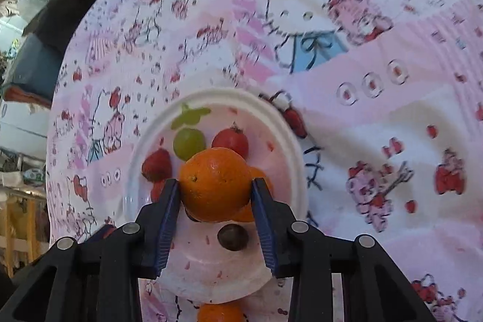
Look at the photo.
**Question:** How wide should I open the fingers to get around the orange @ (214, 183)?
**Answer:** 40 mm.

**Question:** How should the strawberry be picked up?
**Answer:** gently, without squeezing it

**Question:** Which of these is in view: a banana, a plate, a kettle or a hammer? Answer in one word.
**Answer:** plate

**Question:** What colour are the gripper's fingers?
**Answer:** black

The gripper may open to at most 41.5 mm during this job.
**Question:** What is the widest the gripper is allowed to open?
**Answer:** 41.5 mm

